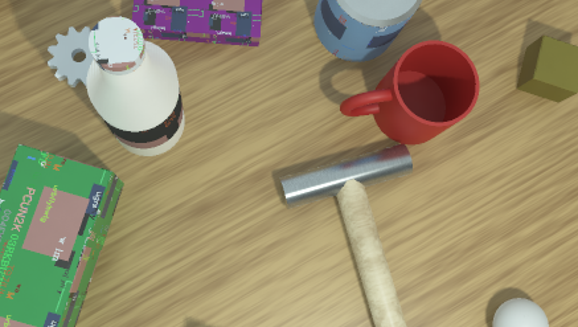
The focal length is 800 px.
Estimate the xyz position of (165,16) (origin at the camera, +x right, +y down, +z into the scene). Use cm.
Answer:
(-10.2, -12.2, 66.1)

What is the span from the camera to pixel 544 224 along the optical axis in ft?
2.279

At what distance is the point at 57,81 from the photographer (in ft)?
2.209

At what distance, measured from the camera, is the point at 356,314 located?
2.196 feet

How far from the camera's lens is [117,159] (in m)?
0.669

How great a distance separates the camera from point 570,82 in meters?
0.672

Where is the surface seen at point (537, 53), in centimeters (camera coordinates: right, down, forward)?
(21.5, -9.5, 67.8)

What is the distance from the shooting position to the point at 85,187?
584mm

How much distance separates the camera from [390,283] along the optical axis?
2.141 feet

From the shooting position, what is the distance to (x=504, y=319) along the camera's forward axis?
2.117 ft

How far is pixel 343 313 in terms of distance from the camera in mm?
668
